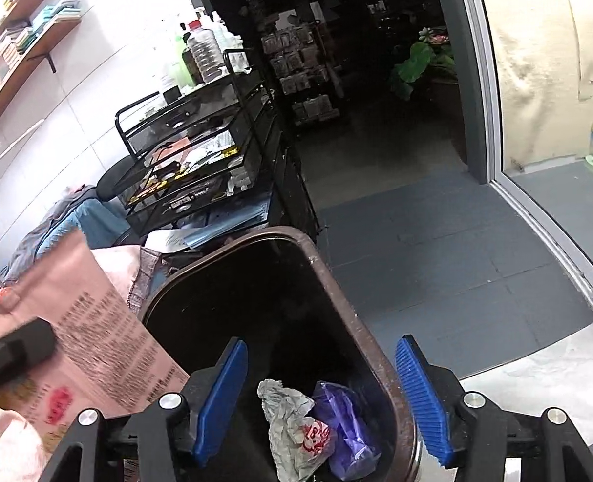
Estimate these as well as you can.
distance from camera to the spot at pixel (191, 358) = 0.339 m
farthest of the spot at pixel (343, 79) and the spot at pixel (129, 277) = the spot at pixel (343, 79)
Euclidean distance the spot at pixel (129, 277) to the spot at pixel (532, 209) = 1.363 m
